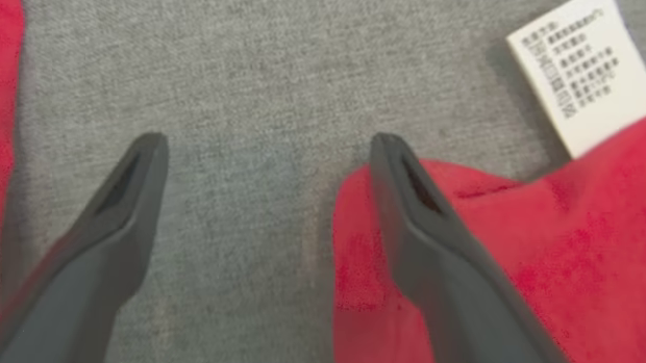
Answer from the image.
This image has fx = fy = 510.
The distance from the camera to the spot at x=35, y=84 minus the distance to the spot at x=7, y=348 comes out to two inches.
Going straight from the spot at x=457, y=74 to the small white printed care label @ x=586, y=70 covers one inch.
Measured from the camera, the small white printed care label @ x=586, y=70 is five inches away.
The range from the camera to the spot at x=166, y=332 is five inches.
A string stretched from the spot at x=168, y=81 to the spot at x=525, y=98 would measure three inches.
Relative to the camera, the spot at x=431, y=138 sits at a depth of five inches.
